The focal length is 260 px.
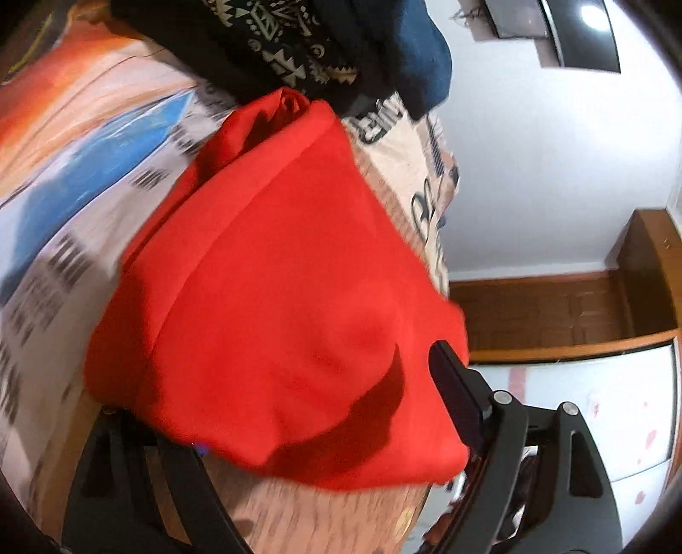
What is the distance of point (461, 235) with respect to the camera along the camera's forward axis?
1850mm

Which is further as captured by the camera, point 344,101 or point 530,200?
point 530,200

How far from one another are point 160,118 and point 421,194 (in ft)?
0.939

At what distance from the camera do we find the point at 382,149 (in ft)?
0.857

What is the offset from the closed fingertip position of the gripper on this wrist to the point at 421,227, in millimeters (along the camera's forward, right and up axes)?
(173, 97, 92)

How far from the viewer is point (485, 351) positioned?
1198 millimetres

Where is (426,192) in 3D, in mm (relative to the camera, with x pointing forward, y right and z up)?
(313, 110, 105)

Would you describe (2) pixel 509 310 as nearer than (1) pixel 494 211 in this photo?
No

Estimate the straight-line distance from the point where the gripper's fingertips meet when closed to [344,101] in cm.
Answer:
18.1

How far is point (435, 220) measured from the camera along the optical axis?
35.8 cm

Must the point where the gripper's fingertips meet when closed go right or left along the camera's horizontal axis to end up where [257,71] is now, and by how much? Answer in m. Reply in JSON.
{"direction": "left", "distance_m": 0.060}

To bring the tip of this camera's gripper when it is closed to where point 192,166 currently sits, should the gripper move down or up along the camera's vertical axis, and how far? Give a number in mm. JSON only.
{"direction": "up", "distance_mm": 89}

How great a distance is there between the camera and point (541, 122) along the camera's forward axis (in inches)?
36.03

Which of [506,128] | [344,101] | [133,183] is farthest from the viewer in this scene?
[506,128]

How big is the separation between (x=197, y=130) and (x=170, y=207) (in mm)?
61

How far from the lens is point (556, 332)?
1.463m

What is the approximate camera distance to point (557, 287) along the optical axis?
1637mm

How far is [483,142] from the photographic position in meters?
1.186

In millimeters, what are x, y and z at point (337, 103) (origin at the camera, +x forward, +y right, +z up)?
(180, -3, 139)

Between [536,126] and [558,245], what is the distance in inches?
41.51

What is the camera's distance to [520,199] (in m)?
1.391

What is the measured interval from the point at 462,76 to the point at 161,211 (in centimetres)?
142.8

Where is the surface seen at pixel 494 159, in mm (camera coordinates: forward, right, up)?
(1247, 901, 677)

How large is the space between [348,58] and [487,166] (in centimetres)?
154.6

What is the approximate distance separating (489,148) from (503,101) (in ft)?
1.047

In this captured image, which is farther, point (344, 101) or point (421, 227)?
point (421, 227)

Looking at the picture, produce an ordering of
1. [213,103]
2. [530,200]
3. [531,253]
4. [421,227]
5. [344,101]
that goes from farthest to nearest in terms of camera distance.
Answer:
[531,253], [530,200], [421,227], [344,101], [213,103]
